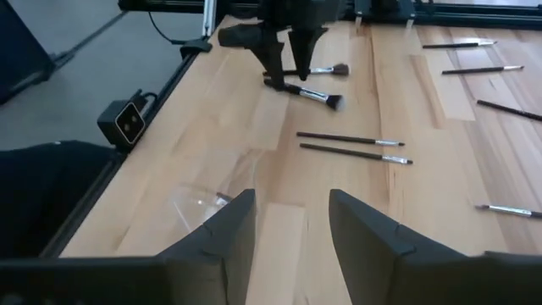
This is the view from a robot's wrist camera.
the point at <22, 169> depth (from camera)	52.1 cm.
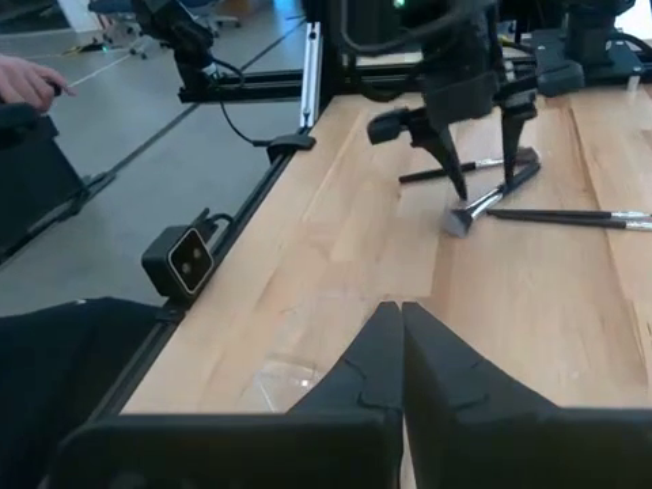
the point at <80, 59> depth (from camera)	484.7 cm.
